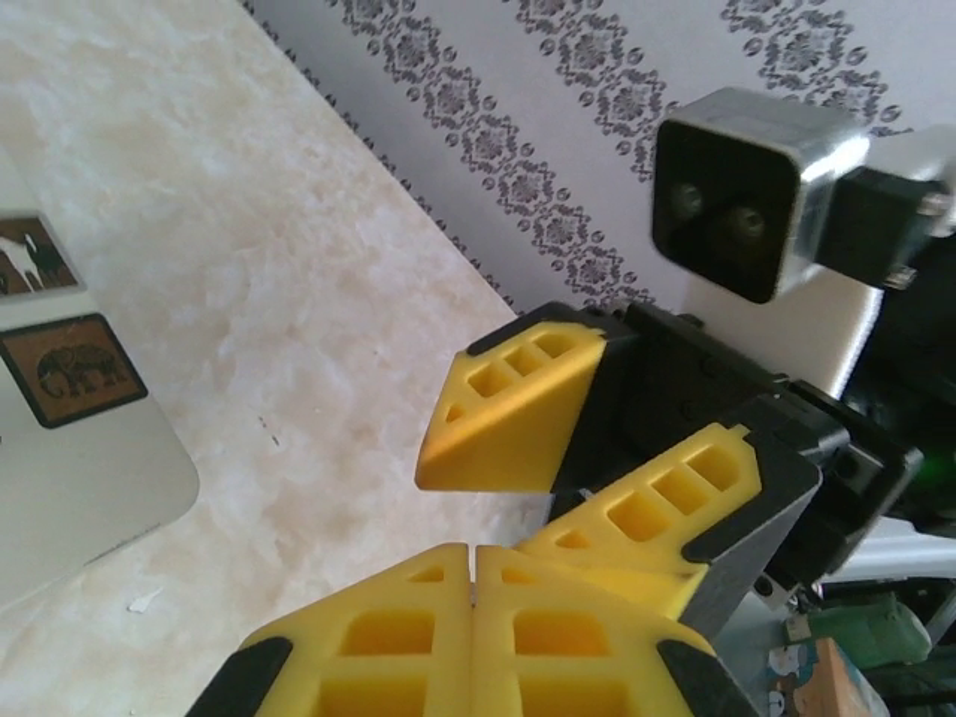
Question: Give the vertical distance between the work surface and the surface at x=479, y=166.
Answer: 0.050 meters

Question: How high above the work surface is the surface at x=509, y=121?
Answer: 0.104 meters

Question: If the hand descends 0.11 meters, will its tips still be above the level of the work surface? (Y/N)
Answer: Y

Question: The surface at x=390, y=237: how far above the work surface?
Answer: 0.000 meters

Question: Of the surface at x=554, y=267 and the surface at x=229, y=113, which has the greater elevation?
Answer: the surface at x=554, y=267

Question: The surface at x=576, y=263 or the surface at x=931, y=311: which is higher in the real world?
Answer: the surface at x=931, y=311

